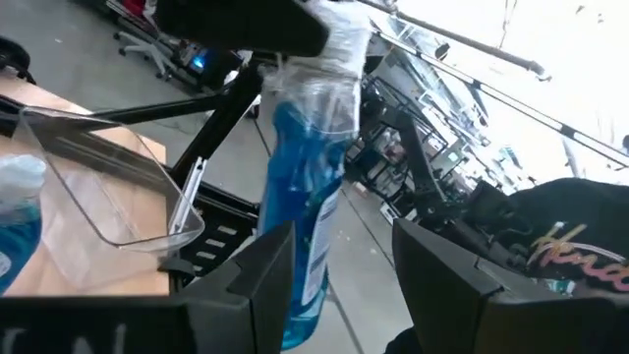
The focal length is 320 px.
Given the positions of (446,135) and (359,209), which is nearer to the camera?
(446,135)

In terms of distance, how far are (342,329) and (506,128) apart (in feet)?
9.540

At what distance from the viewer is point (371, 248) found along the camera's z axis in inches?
156.39

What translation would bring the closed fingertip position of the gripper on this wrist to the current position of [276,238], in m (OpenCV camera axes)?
(-0.021, -0.003, -0.021)

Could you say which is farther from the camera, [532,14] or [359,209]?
[359,209]

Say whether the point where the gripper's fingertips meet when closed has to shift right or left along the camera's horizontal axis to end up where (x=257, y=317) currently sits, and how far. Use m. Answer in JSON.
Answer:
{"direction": "left", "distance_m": 0.022}

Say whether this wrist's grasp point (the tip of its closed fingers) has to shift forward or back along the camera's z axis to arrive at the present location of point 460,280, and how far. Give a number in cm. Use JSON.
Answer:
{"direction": "back", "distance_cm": 4.5}

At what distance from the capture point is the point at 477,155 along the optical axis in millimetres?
3767

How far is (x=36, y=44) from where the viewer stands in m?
2.359

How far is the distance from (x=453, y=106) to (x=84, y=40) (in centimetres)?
401.3

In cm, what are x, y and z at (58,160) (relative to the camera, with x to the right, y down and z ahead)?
(-40.5, -3.0, 49.3)

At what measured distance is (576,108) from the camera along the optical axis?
2959 millimetres

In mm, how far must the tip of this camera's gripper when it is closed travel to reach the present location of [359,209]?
4753

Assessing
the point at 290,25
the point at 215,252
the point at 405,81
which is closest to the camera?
the point at 290,25

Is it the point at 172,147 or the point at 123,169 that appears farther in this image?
the point at 172,147

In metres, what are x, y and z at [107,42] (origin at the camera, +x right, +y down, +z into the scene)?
(-2.188, -1.434, 3.288)

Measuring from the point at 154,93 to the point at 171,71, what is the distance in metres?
0.804

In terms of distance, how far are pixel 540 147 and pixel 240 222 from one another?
3.762m

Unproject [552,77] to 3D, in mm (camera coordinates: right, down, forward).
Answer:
(2186, -954, 2917)

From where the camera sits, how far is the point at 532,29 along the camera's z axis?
2.771m

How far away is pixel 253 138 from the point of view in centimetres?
417.5

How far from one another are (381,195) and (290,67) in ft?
18.990

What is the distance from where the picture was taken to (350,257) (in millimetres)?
3355

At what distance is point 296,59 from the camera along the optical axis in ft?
0.457

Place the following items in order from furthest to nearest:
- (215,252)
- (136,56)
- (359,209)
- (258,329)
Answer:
1. (359,209)
2. (136,56)
3. (215,252)
4. (258,329)

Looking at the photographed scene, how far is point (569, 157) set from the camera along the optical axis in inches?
127.34

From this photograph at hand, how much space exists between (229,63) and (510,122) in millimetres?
3340
